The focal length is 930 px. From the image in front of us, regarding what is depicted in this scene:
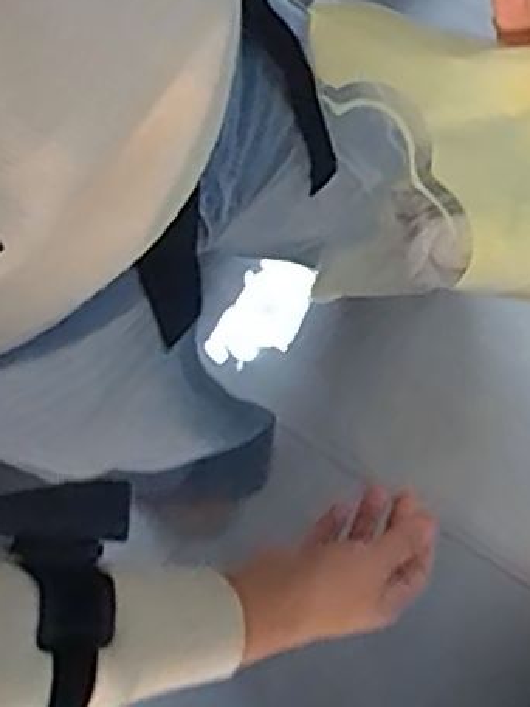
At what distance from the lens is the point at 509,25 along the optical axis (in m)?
0.482

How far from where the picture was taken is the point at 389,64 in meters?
0.497

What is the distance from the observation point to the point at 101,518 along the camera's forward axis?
1.603ft

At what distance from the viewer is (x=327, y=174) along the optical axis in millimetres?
723

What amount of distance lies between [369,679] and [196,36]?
120.7cm

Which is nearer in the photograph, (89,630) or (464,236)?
(89,630)

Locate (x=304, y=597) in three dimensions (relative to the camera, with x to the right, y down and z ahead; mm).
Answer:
(23, 129, 520)

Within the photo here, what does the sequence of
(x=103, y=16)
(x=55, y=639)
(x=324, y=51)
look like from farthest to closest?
(x=324, y=51)
(x=55, y=639)
(x=103, y=16)

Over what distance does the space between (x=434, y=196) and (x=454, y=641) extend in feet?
3.229

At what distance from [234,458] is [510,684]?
49.4 cm

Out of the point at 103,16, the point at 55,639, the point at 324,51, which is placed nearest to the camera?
the point at 103,16

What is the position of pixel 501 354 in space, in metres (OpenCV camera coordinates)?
(0.368, 0.001, 1.417)

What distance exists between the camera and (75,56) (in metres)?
0.288

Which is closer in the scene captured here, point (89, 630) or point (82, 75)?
point (82, 75)

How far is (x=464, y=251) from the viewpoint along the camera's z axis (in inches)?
21.56

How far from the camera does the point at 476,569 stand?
1363mm

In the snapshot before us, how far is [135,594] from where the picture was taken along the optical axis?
47.6 cm

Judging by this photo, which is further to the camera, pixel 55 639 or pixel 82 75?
pixel 55 639

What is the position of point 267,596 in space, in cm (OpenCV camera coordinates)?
(0.4, 12.6, 51.4)

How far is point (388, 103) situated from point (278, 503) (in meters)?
0.937

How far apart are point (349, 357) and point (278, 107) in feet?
2.972

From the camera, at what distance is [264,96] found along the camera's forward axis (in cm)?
57.4

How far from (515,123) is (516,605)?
970 millimetres
